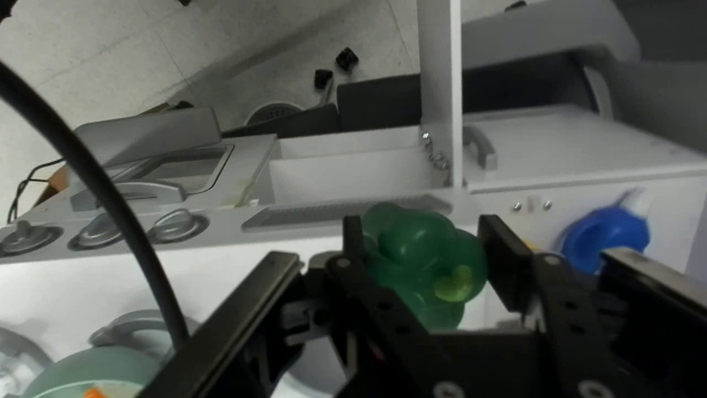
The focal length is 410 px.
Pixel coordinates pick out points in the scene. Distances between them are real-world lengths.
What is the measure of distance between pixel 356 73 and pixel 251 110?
32.6cm

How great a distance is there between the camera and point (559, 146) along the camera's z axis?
20.09 inches

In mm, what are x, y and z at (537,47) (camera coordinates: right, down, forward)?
(227, -188, 501)

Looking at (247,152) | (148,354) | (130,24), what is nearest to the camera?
(148,354)

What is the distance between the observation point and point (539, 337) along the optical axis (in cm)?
9.4

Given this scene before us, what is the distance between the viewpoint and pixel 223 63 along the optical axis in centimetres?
113.6

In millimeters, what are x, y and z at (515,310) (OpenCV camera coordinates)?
(55, 38, 138)

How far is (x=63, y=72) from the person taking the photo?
1.15m

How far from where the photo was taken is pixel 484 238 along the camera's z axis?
164mm

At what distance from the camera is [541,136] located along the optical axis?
0.55m

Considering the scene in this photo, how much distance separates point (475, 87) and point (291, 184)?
339 millimetres

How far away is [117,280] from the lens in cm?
35.1

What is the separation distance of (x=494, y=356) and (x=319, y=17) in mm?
1132

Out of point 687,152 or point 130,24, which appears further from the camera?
point 130,24

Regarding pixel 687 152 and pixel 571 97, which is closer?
pixel 687 152

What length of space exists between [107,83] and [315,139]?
0.84m

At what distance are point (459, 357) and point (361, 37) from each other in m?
1.12

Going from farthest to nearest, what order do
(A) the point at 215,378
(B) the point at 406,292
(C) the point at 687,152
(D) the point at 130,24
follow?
1. (D) the point at 130,24
2. (C) the point at 687,152
3. (B) the point at 406,292
4. (A) the point at 215,378

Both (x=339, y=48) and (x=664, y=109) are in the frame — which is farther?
(x=339, y=48)

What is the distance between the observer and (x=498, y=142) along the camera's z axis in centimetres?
54.2

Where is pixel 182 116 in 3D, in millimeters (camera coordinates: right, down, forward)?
(-225, -109, 533)

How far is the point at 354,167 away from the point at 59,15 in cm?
103.7

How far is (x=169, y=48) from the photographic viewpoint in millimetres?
1123
